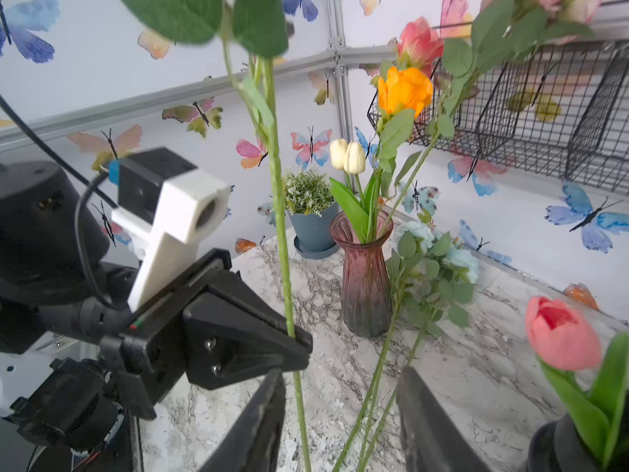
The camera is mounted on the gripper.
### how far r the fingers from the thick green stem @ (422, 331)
approximately 434mm

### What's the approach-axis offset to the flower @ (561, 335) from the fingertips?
approximately 49mm

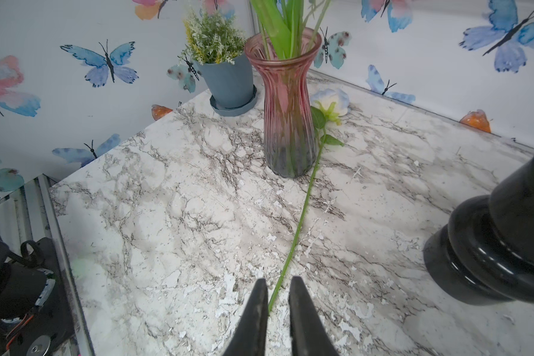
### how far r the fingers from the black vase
approximately 233mm

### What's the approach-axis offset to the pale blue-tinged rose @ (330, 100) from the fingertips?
approximately 403mm

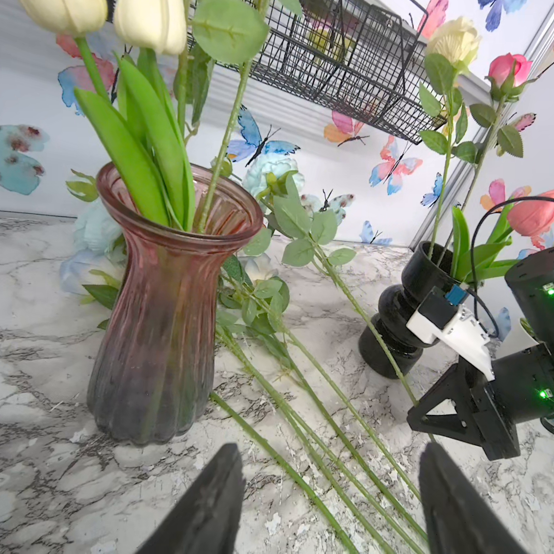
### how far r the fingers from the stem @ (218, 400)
approximately 276mm

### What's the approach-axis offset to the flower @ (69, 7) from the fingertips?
approximately 117mm

